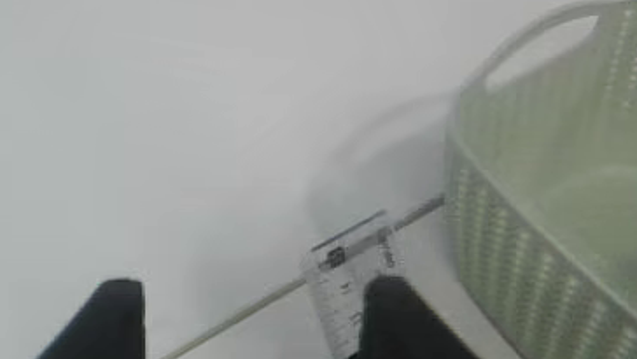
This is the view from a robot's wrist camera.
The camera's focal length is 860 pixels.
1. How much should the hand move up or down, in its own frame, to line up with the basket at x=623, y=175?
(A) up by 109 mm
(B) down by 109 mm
(B) down by 109 mm
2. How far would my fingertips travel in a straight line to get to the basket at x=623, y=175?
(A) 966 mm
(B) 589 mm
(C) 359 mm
(C) 359 mm
